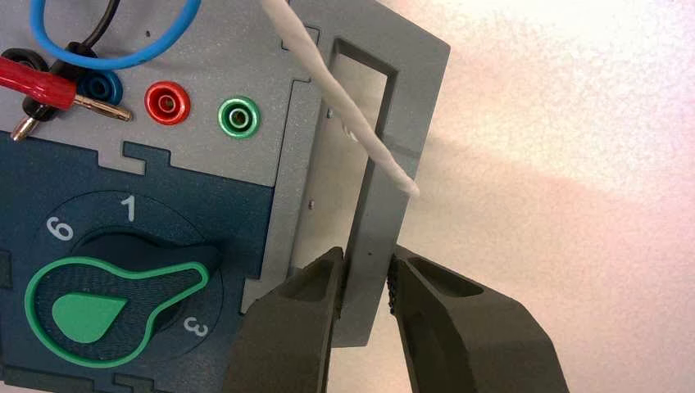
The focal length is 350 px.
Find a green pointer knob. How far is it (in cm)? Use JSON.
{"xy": [100, 295], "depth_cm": 11.2}
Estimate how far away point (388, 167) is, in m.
0.117
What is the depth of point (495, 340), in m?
0.071
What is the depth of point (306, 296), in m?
0.090
